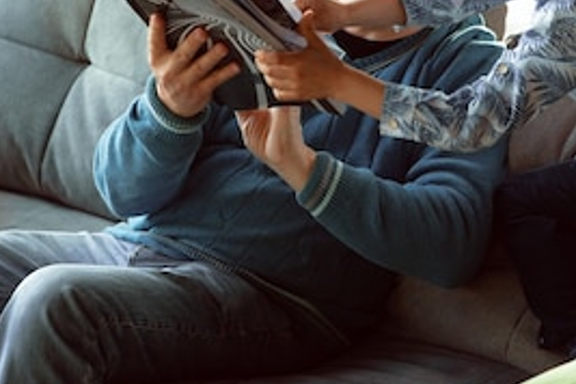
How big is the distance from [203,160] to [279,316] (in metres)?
0.25

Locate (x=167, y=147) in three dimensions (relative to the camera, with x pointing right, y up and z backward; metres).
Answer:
(-0.16, 0.06, -2.53)

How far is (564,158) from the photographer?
2.52m

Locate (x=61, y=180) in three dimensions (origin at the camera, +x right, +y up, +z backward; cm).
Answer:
(-36, 2, -312)

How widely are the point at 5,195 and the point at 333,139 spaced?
0.82 metres

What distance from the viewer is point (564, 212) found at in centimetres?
241

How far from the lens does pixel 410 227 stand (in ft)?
7.90

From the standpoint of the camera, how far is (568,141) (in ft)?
8.25

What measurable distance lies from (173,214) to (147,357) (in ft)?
0.83

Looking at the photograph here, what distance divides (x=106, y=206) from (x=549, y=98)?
91cm

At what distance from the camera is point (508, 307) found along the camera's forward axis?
2513 mm

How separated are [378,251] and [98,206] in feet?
2.52

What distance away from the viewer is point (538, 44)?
2.18 metres

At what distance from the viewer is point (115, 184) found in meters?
2.61

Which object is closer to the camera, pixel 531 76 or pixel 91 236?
pixel 531 76

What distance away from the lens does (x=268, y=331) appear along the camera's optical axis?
2.50 meters

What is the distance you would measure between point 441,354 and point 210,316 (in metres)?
0.31

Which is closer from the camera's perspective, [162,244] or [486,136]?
[486,136]

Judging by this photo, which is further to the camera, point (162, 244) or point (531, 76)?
point (162, 244)

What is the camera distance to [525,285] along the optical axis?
2447mm

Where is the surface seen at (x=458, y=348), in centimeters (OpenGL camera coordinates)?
(22, -21, -257)
